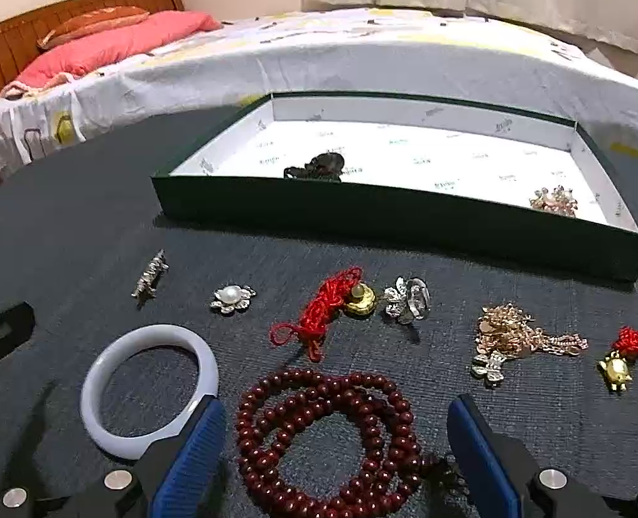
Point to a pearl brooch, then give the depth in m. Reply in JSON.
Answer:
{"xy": [232, 298], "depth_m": 0.193}

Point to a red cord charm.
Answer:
[322,311]

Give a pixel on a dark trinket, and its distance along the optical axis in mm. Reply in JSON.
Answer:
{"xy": [319, 166], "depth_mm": 284}

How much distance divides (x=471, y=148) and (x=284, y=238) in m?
0.21

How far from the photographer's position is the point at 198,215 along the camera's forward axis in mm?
264

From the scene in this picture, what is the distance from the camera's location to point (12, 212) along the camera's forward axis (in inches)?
14.35

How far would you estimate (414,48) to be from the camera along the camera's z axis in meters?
0.49

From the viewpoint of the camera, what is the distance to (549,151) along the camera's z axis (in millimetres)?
328

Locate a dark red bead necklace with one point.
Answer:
[331, 452]

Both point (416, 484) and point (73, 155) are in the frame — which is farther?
point (73, 155)

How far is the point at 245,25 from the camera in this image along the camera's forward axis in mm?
1381

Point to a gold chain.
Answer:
(513, 336)

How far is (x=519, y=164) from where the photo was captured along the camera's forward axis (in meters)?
0.30

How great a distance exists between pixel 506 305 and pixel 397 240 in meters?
0.07

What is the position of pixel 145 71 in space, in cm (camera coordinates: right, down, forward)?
(-34.7, -38.3, 65.6)

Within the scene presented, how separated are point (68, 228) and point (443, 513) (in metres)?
0.35

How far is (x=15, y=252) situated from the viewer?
11.11 inches

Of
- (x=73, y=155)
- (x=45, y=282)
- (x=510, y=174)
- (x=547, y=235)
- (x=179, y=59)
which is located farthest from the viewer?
(x=179, y=59)

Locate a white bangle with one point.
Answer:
(149,380)

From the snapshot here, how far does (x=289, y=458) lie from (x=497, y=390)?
0.09 m

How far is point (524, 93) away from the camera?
17.91 inches

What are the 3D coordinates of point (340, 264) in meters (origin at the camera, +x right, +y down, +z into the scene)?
(0.012, 0.003, 0.215)

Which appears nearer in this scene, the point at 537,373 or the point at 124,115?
the point at 537,373
